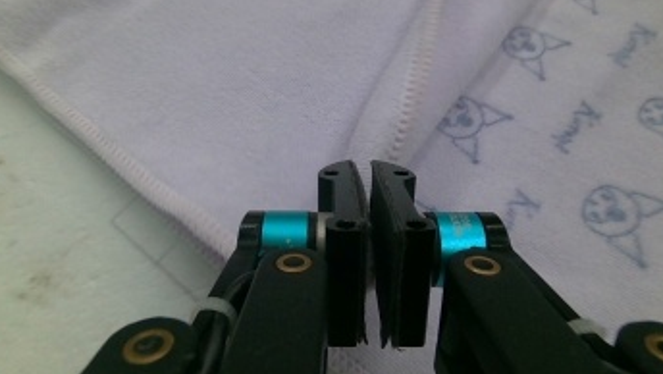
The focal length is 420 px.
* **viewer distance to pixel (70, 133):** 0.158 m
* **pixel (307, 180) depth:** 0.139 m
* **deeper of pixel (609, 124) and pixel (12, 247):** pixel (609, 124)
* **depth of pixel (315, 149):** 0.149 m
